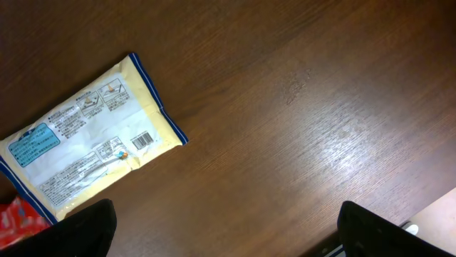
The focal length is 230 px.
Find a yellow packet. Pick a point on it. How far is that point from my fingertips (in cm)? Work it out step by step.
Where the fingertips would meet: pixel (225, 212), depth: about 9.5 cm
Yellow packet: pixel (86, 143), depth: about 30.0 cm
Ahead = object depth - fingertip depth = 30.0 - 9.5 = 20.5 cm
Right of the fingertips: about -18.2 cm
Down from the fingertips: about -1.4 cm
Distance = sqrt(ahead^2 + right^2 + down^2) = sqrt(20.5^2 + (-18.2)^2 + (-1.4)^2) = 27.4 cm
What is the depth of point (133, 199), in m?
0.356
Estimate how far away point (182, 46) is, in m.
0.316
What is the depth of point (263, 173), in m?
0.364
